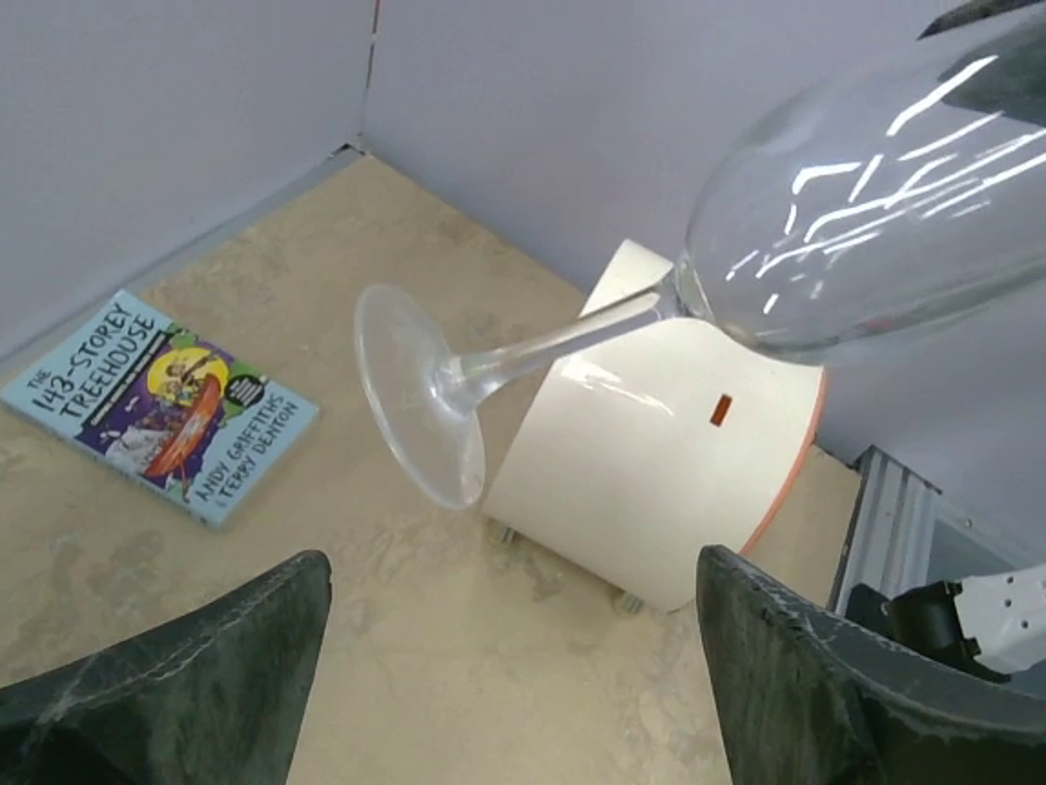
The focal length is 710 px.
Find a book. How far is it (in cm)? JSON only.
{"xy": [166, 408], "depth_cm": 56.7}
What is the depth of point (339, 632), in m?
0.536
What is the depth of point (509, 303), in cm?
79.0
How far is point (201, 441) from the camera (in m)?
0.561
